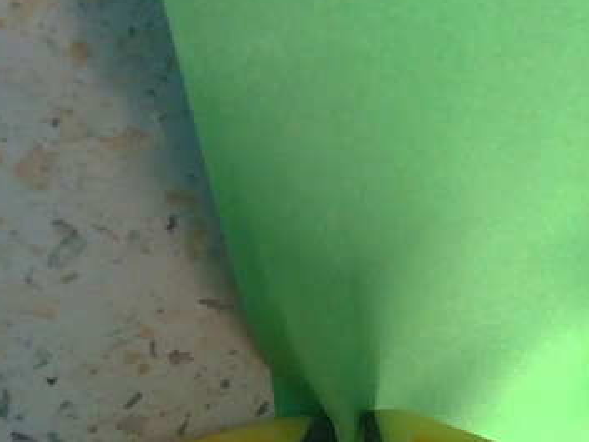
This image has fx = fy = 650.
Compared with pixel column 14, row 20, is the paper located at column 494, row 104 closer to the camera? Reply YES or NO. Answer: NO
